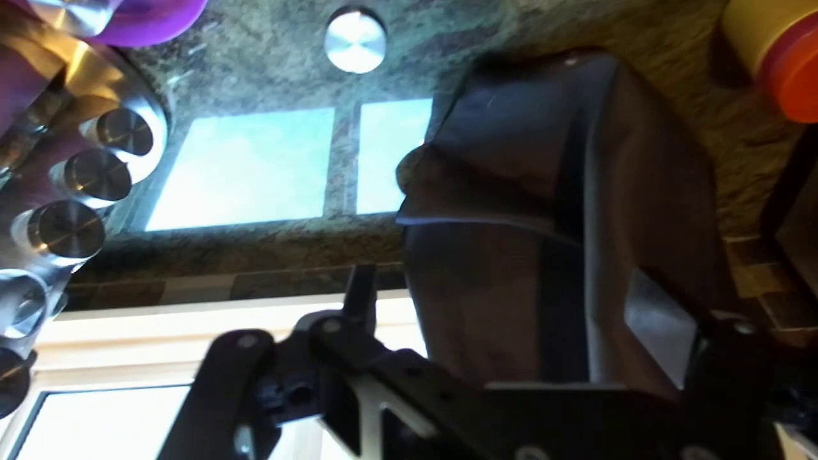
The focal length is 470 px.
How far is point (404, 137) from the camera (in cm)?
50.7
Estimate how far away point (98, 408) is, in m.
0.683
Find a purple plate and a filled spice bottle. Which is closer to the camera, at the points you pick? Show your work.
Purple plate: pixel (153, 22), depth ≈ 39.4 cm
Filled spice bottle: pixel (355, 42), depth ≈ 33.1 cm
Depths: 33.1 < 39.4
Answer: filled spice bottle
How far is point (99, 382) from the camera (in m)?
0.683
